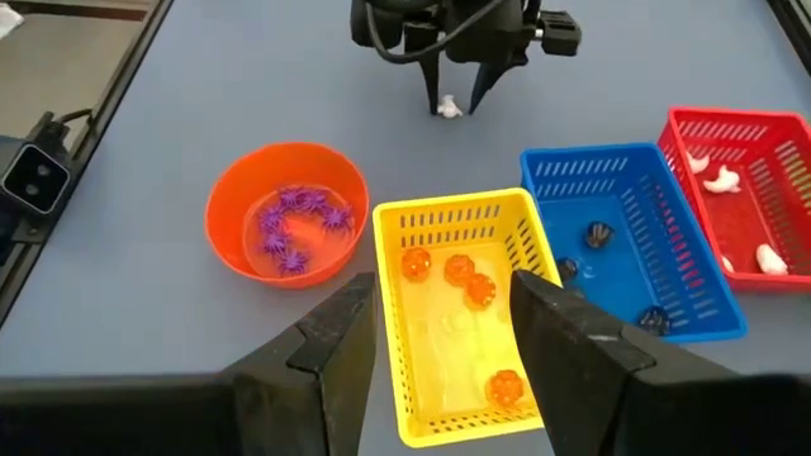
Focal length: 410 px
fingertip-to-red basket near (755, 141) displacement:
12 inches to the right, 0 inches up and 10 inches forward
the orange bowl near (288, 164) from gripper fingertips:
10 inches
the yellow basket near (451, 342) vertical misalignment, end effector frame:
5 inches down
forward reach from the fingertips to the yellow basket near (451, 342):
6 inches
